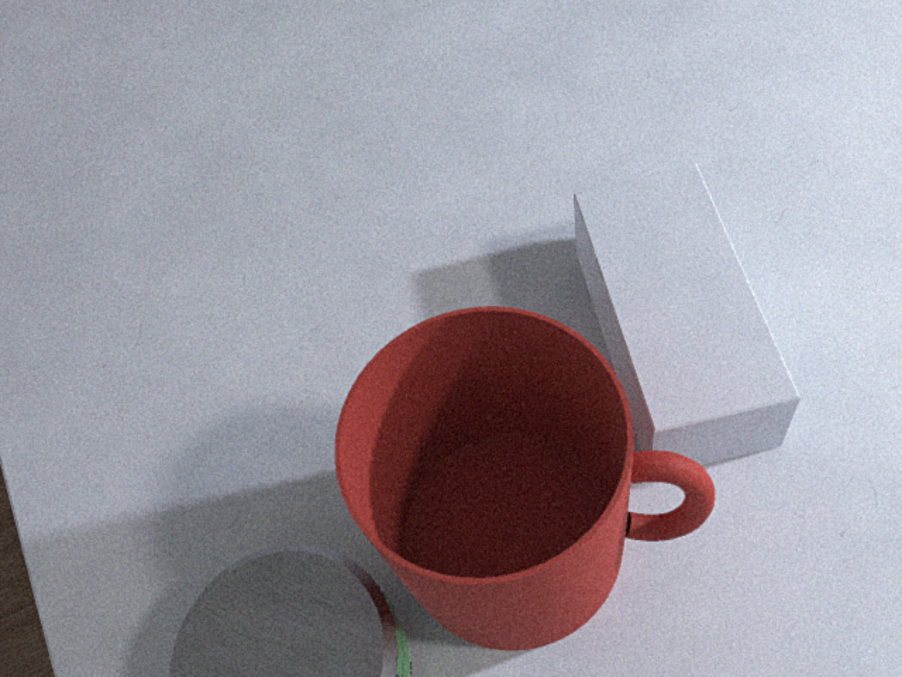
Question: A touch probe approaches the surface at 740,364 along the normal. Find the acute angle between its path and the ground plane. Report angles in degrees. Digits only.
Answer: 90

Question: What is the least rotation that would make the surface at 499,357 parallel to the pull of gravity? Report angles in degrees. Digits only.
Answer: 1

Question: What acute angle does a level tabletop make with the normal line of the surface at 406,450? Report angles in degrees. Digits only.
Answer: 1

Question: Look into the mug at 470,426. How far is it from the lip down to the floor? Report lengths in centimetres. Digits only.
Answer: 10

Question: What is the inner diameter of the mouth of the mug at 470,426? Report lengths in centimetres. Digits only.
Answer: 9

